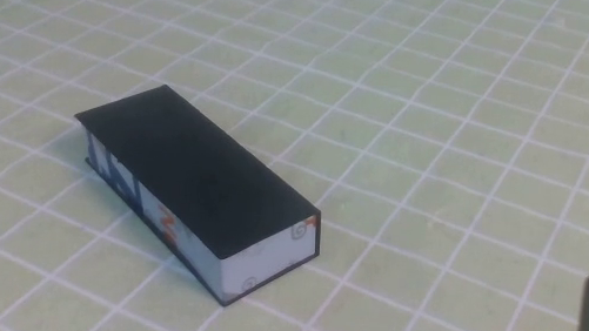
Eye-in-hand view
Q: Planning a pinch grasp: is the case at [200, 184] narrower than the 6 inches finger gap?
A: Yes
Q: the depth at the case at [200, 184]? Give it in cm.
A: The distance between the lens and the case at [200, 184] is 41.0 centimetres.
